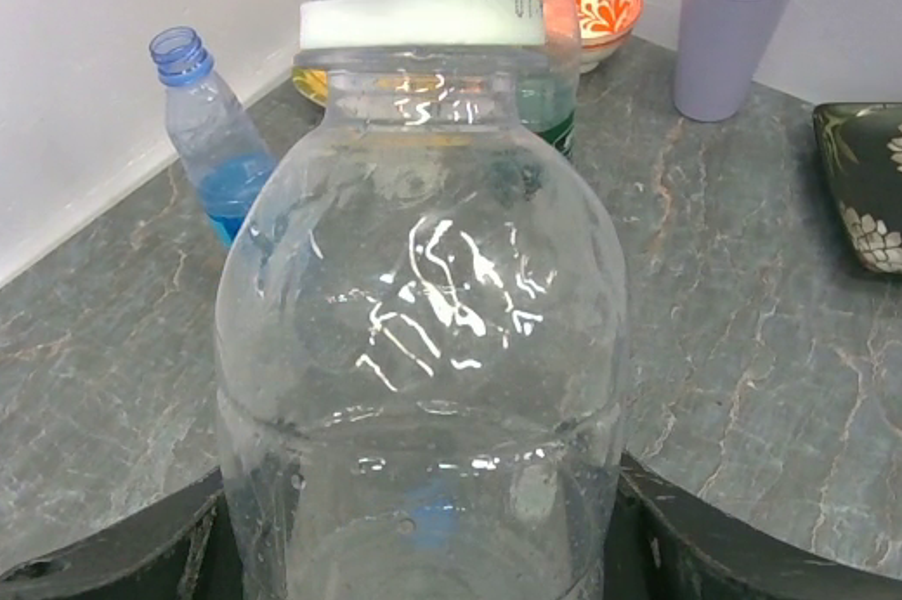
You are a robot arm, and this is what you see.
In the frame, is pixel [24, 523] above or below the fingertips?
below
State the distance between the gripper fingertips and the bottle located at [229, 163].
35.0 cm
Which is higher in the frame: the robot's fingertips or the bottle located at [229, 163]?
the bottle located at [229, 163]
